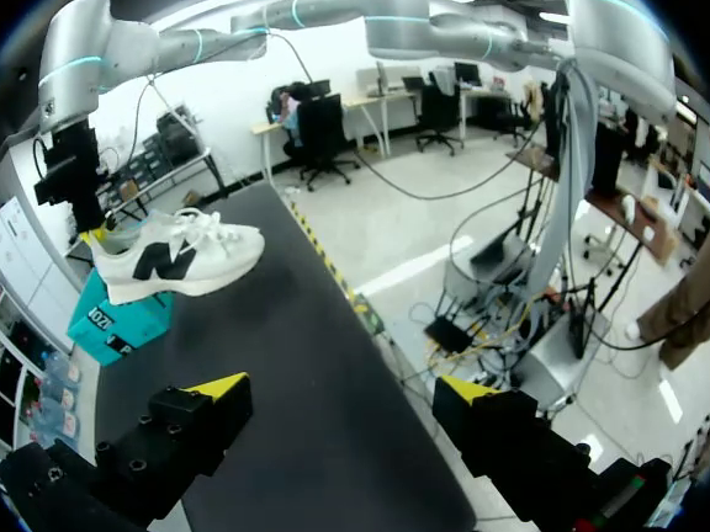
<question>Depth of the point at <503, 117> from the viewer? (Unit: m)</question>
<answer>3.02</answer>
<question>Looking at this photo, what's the depth of the point at <486, 325>? (Unit: m)</question>
<answer>1.03</answer>
<question>Tell me the distance between the point at <396, 133> and the point at <503, 117>. (Unit: m)</question>
<answer>1.74</answer>
<question>hey which is further back, the point at <324, 445> or the point at <419, 74></question>
<answer>point at <419, 74></answer>
<question>Give me the range from the camera to the point at <321, 123>. (Unit: m)</question>
<answer>2.14</answer>
<question>Out of the point at <396, 133> and the point at <243, 166>, which is closer in?</question>
<answer>point at <243, 166></answer>
